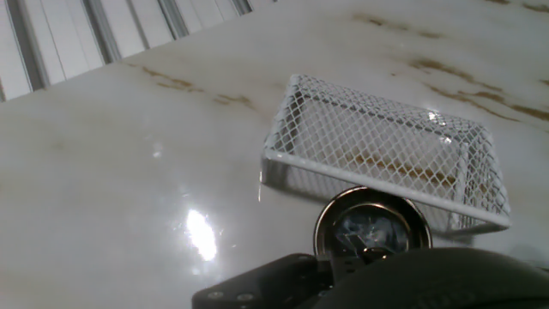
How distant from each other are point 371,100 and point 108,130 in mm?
161

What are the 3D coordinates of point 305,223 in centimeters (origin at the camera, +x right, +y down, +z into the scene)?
(1.5, 3.9, 22.1)

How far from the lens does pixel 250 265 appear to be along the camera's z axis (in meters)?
0.213

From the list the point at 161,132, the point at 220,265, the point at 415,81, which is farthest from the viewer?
the point at 415,81

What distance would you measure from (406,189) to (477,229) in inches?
2.19

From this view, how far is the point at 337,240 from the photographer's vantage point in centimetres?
21.6

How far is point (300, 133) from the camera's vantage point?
233mm

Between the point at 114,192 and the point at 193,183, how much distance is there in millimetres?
44

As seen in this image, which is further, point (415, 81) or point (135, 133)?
point (415, 81)

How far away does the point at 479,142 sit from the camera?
0.719 feet

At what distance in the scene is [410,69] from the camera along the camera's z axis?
25.5 cm

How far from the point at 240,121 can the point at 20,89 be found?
0.440ft

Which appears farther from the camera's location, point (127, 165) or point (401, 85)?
point (401, 85)

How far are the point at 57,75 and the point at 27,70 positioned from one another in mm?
18

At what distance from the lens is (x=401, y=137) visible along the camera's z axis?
238mm

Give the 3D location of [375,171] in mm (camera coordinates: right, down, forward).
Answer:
(57, 9, 230)

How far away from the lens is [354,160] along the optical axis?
9.03 inches

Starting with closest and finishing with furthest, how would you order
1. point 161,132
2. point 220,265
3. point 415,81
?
point 220,265 < point 161,132 < point 415,81

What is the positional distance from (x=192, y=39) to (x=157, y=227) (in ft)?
0.396

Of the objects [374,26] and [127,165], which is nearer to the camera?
[127,165]

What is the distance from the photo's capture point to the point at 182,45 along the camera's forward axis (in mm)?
250

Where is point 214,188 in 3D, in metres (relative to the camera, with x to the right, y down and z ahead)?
(-0.038, 0.019, 0.224)

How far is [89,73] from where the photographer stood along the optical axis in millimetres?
241
